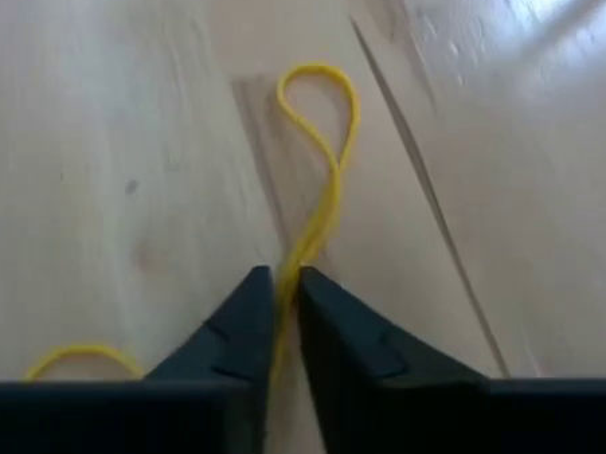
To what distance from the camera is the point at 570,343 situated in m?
0.109

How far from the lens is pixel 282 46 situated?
4.57 inches

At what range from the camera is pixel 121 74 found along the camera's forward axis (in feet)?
0.347

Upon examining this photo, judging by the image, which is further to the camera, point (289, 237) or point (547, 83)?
point (547, 83)

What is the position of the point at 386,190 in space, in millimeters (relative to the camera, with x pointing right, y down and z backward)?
(20, -9, -110)

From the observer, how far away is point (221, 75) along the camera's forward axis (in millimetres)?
111

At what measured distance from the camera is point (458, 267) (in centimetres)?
10.9

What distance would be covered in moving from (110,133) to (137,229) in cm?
2.5

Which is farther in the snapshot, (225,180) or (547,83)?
(547,83)

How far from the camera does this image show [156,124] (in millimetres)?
104

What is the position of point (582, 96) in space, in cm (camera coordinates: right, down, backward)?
(7.6, -3.6, -12.9)

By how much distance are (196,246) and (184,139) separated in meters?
0.027

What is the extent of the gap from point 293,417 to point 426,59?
0.098 metres

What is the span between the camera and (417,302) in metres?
0.104

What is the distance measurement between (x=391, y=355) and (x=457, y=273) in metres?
0.047

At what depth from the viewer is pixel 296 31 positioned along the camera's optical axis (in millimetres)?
118

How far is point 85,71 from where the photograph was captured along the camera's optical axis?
0.342 feet

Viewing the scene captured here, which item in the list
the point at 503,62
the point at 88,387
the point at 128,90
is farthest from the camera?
the point at 503,62

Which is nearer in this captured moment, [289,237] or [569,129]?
[289,237]

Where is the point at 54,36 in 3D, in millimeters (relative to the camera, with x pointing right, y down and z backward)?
(-64, -49, -105)

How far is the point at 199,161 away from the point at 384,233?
0.156ft

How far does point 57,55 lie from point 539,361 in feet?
0.451

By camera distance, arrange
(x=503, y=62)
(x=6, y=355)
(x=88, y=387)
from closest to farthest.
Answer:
(x=88, y=387) < (x=6, y=355) < (x=503, y=62)
